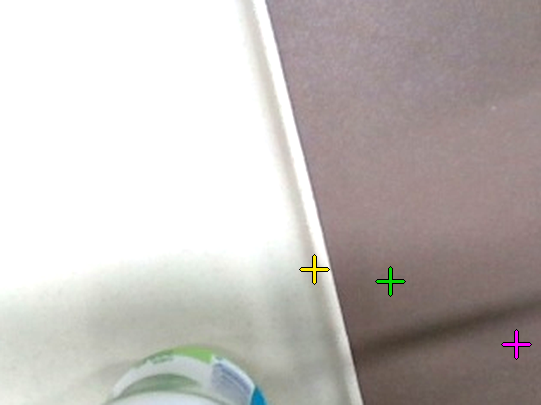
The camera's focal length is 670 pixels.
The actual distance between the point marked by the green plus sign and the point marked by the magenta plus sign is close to 4.5cm.
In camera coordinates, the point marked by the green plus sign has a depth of 20.9cm.
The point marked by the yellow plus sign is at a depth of 20.6cm.
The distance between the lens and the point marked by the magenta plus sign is 21.1cm.
